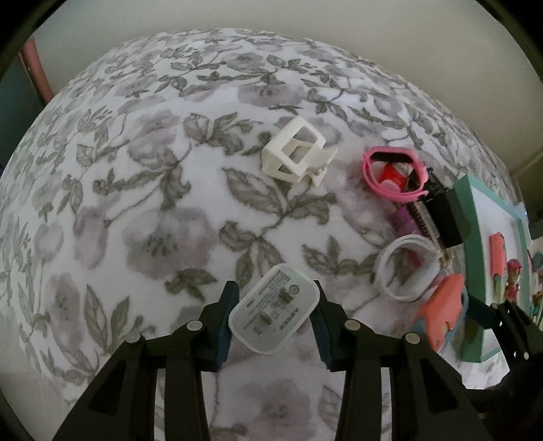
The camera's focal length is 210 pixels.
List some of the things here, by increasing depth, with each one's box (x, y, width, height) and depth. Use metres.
white plastic bracket: [262, 116, 76, 71]; 0.148 m
purple tube: [389, 206, 34, 62]; 0.155 m

